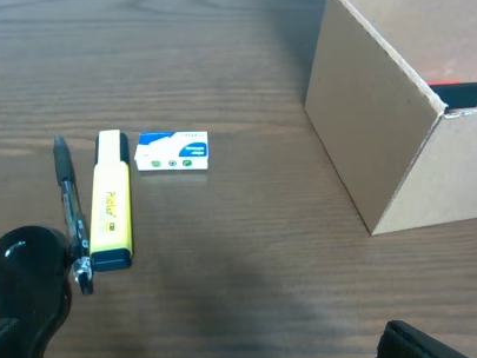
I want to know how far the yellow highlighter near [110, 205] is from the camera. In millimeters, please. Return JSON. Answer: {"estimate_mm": 249}
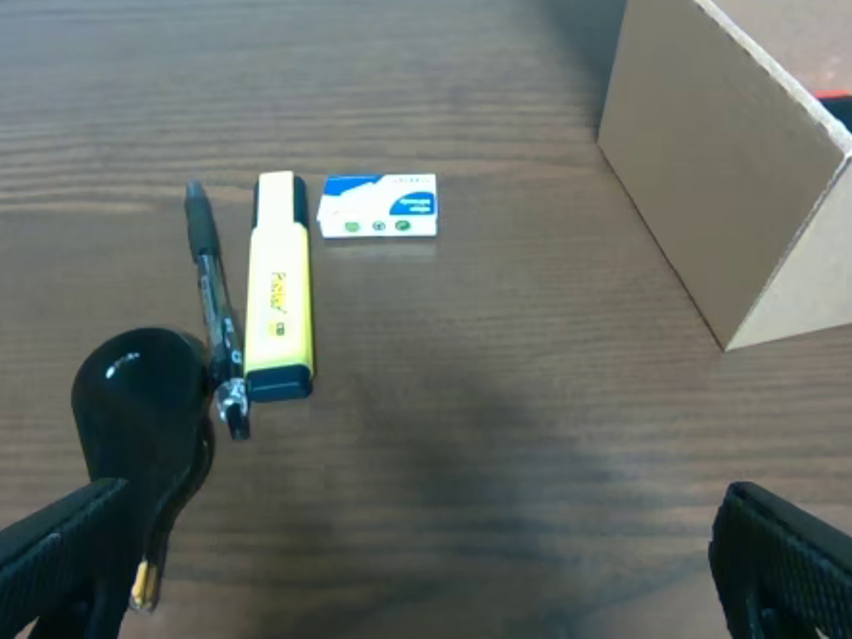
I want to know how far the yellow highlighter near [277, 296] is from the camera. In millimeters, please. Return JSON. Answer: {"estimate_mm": 249}
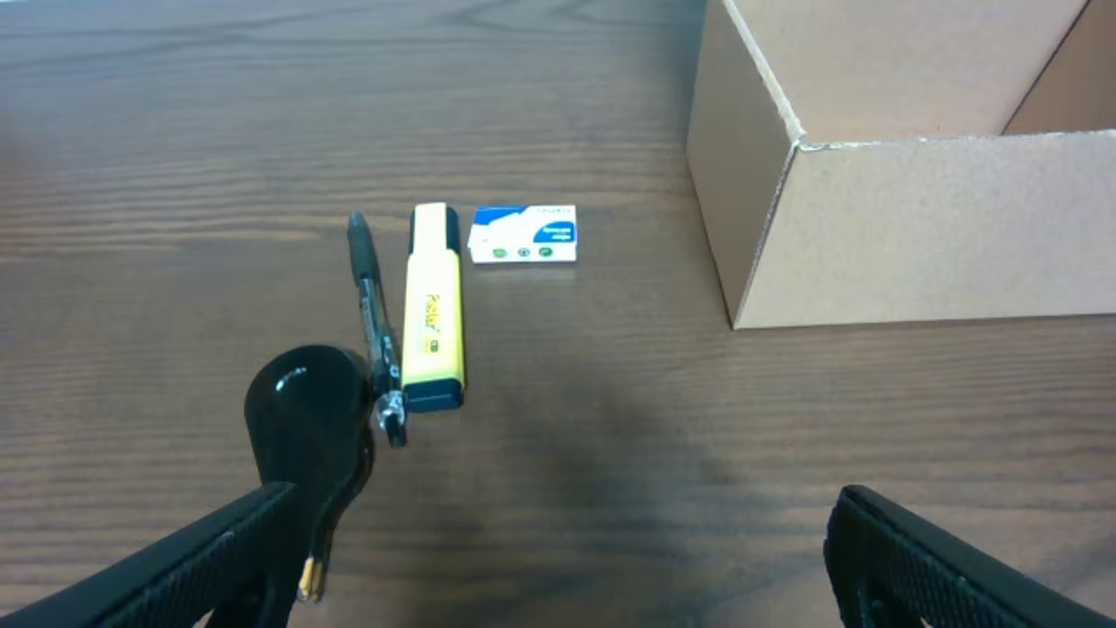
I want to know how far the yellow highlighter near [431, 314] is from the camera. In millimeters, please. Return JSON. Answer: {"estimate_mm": 249}
